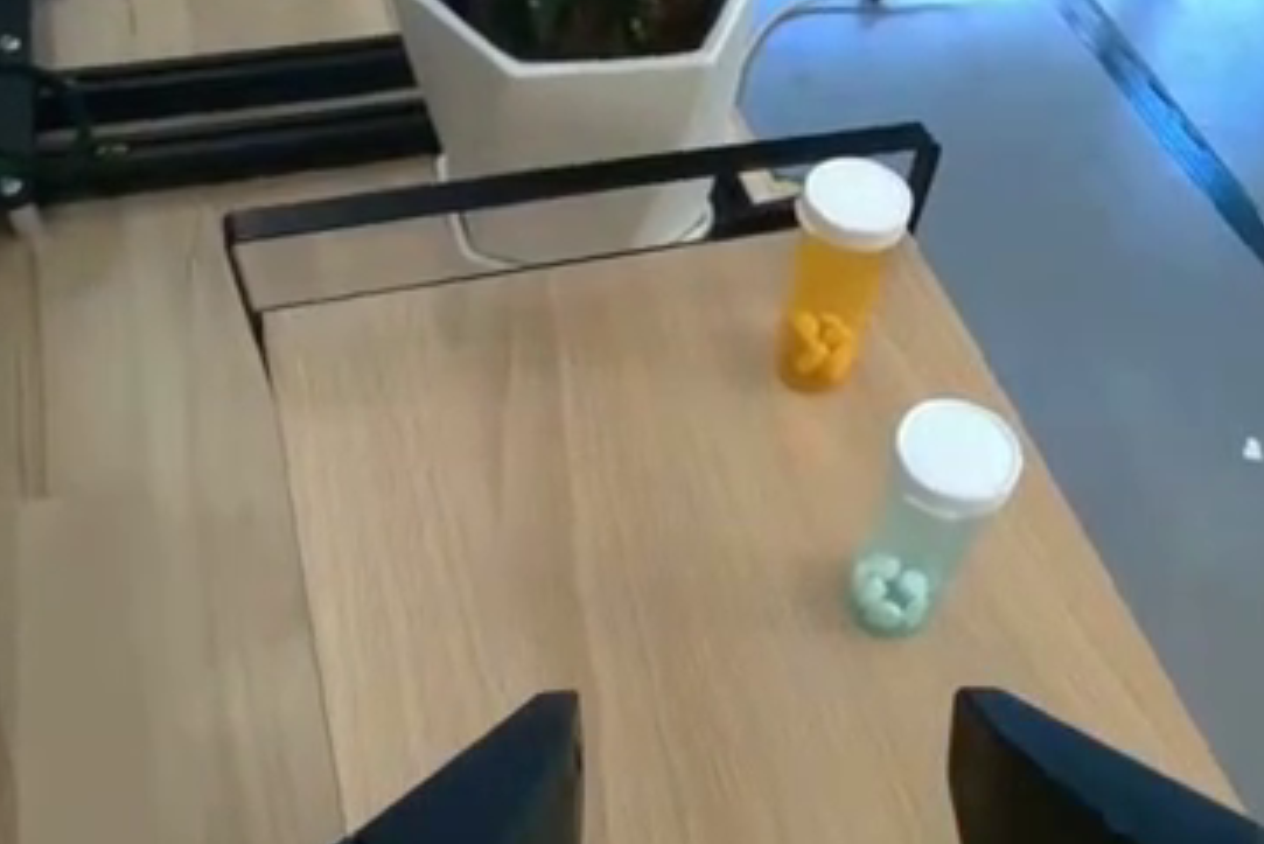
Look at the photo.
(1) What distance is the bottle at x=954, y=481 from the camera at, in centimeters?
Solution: 22.5 cm from the camera.
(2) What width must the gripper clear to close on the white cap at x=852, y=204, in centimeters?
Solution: It's about 2.6 cm across.
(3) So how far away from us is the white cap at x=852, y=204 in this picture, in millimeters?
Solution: It's roughly 271 mm from the lens.
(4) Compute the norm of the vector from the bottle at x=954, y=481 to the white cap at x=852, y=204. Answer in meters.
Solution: Somewhere around 0.083 m.
